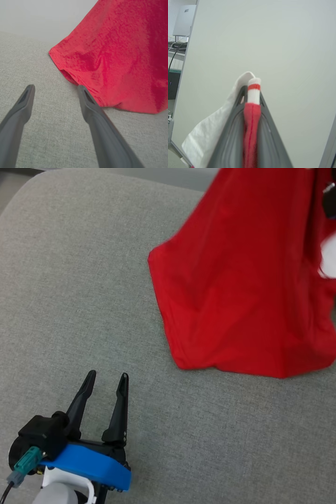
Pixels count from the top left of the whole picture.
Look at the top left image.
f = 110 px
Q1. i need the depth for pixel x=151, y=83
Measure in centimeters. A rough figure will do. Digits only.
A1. 25

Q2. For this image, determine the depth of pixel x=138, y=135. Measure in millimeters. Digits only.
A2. 195

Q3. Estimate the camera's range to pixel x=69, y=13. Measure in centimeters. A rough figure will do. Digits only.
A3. 57

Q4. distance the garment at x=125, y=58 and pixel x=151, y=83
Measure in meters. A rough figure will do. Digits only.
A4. 0.07

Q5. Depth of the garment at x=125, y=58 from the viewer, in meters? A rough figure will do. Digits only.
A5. 0.24

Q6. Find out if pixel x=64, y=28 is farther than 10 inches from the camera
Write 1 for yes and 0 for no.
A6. 1

